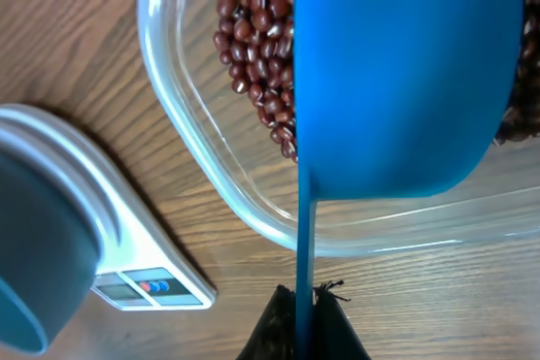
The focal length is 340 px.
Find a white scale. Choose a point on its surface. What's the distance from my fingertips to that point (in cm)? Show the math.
Where the fingertips would meet: pixel (312, 307), depth: about 9.5 cm
White scale: pixel (147, 280), depth: about 30.2 cm
Ahead = object depth - fingertip depth = 30.2 - 9.5 = 20.7 cm
Right of the fingertips: about -15.0 cm
Down from the fingertips: about 5.2 cm
Distance = sqrt(ahead^2 + right^2 + down^2) = sqrt(20.7^2 + (-15.0)^2 + 5.2^2) = 26.1 cm
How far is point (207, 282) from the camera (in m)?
0.31
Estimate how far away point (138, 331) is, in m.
0.43
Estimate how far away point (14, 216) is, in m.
0.20
